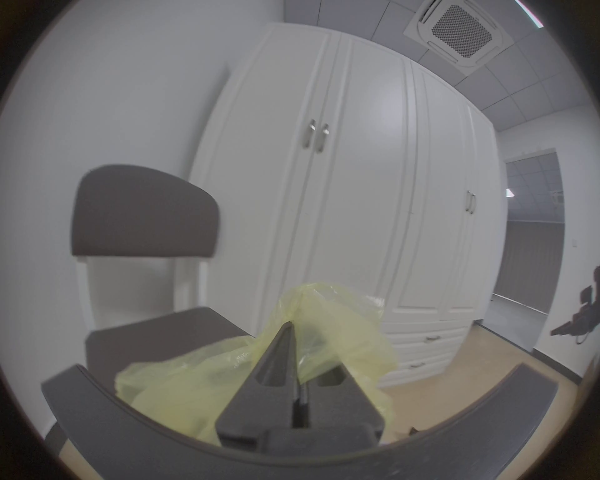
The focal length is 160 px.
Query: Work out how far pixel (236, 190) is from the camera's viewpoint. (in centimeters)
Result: about 48.5 cm
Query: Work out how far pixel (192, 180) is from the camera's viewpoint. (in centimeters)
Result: about 47.2 cm
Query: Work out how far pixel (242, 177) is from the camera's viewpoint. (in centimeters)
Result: about 48.3 cm
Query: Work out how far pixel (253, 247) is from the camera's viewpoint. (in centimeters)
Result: about 50.6 cm
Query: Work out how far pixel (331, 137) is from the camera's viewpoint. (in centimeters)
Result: about 48.7 cm
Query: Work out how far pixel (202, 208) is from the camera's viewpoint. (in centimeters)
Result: about 41.0 cm
